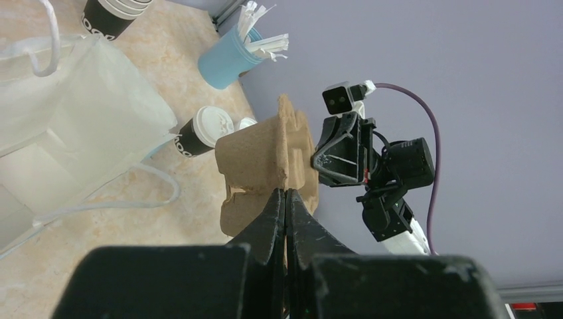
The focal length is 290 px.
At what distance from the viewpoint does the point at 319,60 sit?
815mm

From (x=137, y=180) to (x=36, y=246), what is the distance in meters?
0.175

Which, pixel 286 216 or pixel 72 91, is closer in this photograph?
pixel 286 216

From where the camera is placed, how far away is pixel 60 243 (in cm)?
41.1

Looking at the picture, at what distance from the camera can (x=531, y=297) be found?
674 millimetres

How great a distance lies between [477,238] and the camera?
2.351ft

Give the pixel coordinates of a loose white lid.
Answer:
[246, 123]

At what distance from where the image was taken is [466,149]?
684 millimetres

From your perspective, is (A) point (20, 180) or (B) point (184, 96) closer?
(A) point (20, 180)

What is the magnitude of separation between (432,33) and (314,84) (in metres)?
0.322

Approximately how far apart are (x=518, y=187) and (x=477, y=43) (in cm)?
33.7

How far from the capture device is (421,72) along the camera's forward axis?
69.3 centimetres

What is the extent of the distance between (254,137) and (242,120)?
589 mm

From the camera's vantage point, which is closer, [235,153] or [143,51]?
[235,153]

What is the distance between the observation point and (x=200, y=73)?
2.496ft

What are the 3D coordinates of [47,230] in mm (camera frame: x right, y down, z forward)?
(-341, 102, 404)

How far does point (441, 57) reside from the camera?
2.180ft

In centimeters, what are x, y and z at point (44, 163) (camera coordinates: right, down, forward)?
(-36.6, 0.6, 42.9)
